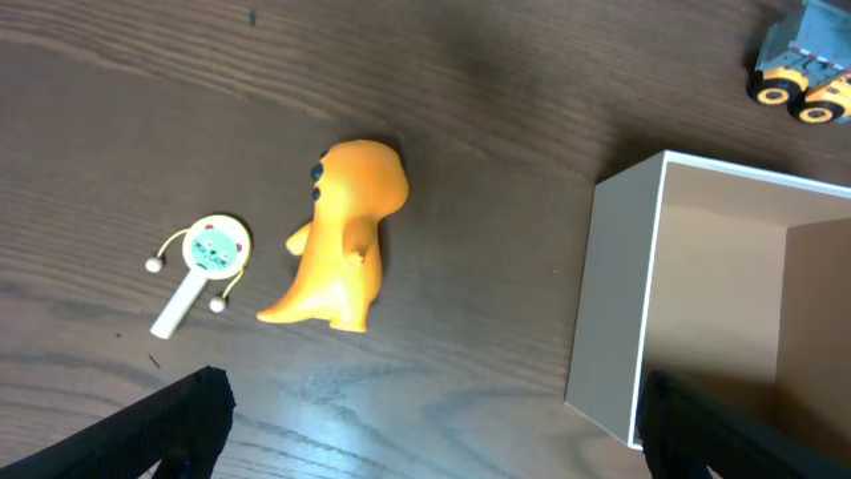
Which way would a fan aimed from the orange toy at pixel (359, 174) at the small white rattle toy at pixel (217, 240) push the air, right or left as seen by the camera? Answer in JSON.
=> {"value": "left"}
If I flick the small white rattle toy at pixel (217, 240) sideways toward whichever left-or-right border of the image is farthest, does it go right or left? Answer in JSON.
=> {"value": "right"}
